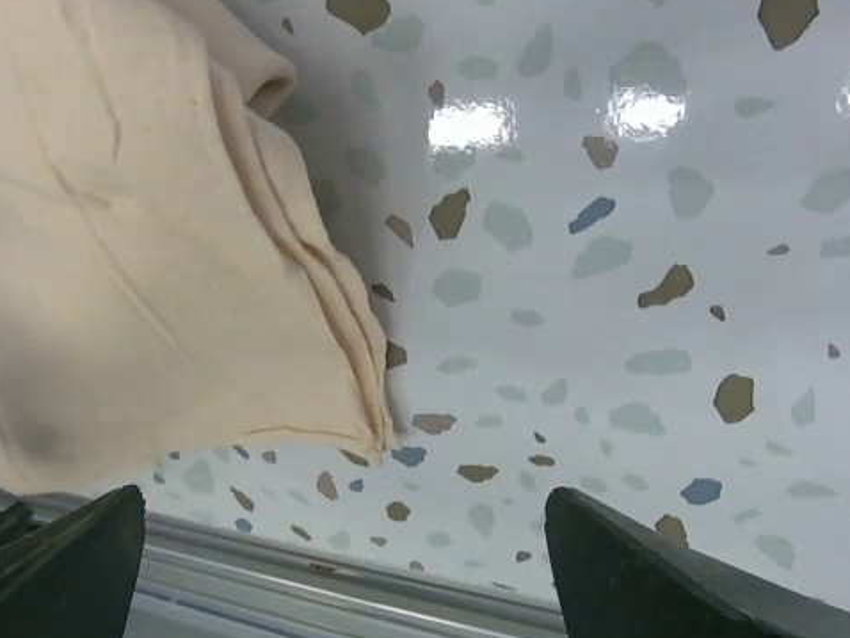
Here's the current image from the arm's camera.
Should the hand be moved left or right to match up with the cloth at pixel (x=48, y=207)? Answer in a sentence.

Aligning the TCP with the cloth at pixel (x=48, y=207) requires a shift to the left.

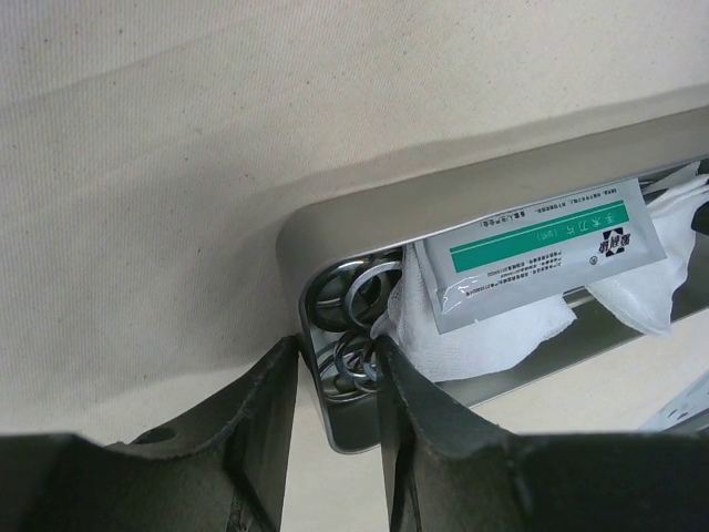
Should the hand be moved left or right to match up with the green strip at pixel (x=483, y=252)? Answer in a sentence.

Aligning the TCP with the green strip at pixel (x=483, y=252) requires a shift to the right.

